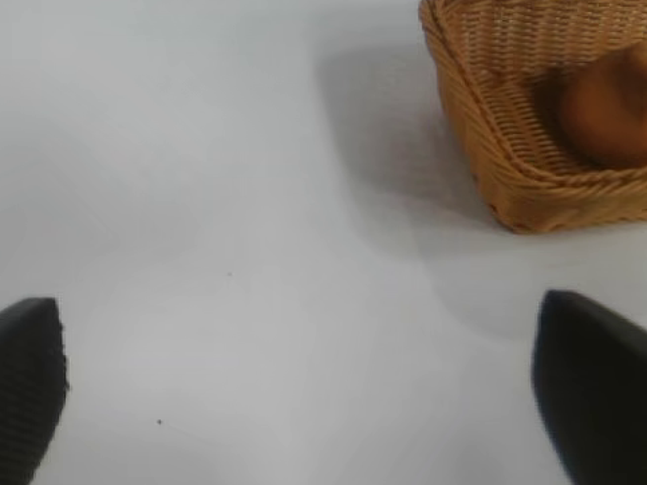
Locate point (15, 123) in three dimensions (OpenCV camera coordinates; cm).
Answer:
(-22.0, -8.5, 48.8)

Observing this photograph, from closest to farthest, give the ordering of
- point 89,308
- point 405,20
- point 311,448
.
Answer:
point 311,448 → point 89,308 → point 405,20

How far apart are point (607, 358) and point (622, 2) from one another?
0.48 m

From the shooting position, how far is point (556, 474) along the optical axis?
0.37 m

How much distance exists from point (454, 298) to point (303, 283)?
0.304 feet

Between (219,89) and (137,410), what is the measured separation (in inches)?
10.03

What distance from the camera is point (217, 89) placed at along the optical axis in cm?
52.2

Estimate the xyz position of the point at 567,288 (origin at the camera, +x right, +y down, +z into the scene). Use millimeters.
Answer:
(151, 28, 436)

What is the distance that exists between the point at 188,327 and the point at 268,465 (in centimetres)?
9.2

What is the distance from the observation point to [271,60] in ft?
1.78

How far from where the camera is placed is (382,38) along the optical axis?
22.42 inches

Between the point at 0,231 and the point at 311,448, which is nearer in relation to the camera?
the point at 311,448

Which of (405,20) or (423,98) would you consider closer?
(423,98)

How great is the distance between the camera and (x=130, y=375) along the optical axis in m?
0.39

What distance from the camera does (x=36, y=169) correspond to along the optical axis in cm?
46.5

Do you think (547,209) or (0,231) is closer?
(547,209)

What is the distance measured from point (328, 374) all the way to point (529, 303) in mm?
132

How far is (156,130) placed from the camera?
493 mm

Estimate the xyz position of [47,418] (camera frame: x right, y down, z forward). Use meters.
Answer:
(-0.046, 0.030, 0.118)

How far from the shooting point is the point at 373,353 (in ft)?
1.32

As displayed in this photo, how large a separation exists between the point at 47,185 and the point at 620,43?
433 mm

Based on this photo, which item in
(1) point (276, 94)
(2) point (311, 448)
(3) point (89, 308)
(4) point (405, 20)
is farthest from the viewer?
(4) point (405, 20)

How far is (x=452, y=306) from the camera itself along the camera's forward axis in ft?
1.39
